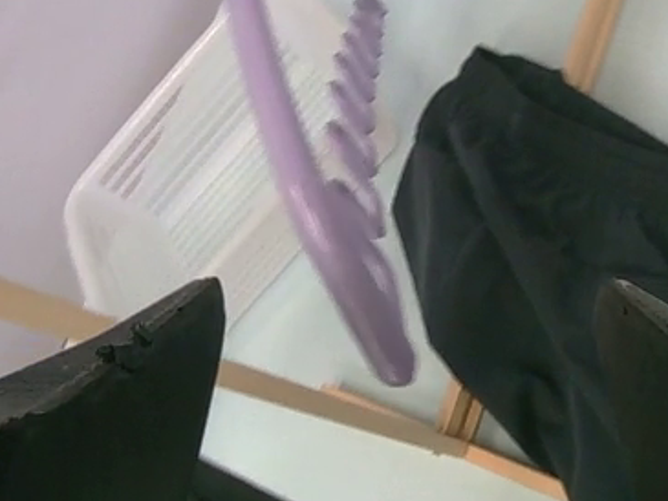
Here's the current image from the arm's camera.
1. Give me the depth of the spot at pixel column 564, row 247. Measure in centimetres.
48.0
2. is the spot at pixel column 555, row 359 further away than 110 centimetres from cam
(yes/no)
no
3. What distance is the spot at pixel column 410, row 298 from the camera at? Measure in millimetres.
613
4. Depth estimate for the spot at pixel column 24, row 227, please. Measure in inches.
36.7
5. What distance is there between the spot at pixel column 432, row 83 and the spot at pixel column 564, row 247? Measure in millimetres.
268
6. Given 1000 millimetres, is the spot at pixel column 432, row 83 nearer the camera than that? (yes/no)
yes
